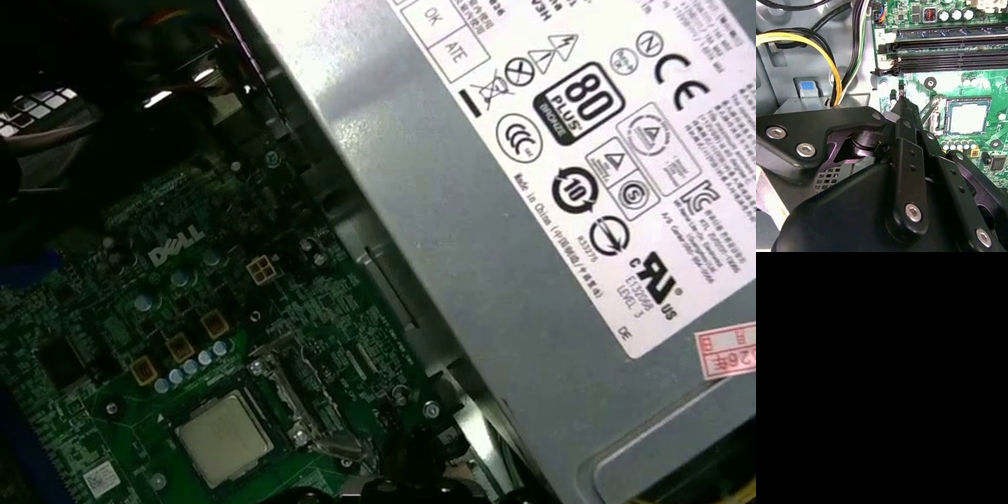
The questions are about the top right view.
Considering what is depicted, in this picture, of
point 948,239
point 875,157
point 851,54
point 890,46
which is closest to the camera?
point 948,239

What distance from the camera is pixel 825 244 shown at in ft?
0.17

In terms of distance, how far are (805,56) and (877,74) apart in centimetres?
7.3

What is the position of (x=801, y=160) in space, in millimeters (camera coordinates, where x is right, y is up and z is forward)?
(-26, -11, 68)

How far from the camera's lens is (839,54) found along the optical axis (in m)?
0.19

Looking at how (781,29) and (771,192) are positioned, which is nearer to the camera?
(771,192)

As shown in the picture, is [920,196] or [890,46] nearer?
[920,196]

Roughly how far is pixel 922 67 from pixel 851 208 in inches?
5.71

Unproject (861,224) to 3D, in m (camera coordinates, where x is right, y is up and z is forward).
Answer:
(-0.006, -0.029, 0.062)

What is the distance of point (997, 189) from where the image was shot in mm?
105

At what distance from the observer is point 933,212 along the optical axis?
0.08 meters

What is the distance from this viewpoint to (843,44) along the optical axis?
187 mm

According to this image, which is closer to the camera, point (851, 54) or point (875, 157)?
point (875, 157)

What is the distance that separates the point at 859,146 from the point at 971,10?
0.13 meters

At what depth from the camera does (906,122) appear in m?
0.13

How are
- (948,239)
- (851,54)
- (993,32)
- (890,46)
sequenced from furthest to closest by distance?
(851,54), (890,46), (993,32), (948,239)

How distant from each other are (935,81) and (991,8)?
7.1 centimetres

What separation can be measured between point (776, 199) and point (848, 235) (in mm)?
27

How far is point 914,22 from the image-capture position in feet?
0.54

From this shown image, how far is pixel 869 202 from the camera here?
0.230 ft

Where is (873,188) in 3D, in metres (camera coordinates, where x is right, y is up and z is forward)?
(-0.003, -0.023, 0.076)

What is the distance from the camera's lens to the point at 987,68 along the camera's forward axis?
177 millimetres
